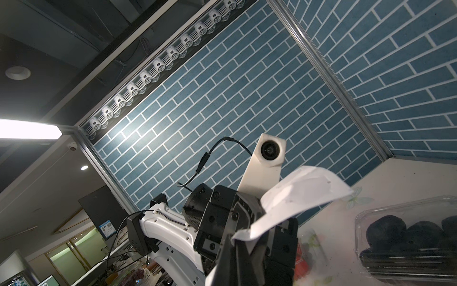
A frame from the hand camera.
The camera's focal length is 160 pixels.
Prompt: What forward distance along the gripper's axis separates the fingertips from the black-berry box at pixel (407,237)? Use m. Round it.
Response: 0.15 m

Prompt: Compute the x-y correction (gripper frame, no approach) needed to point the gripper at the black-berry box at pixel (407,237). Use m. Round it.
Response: right 0.35 m / down 0.20 m

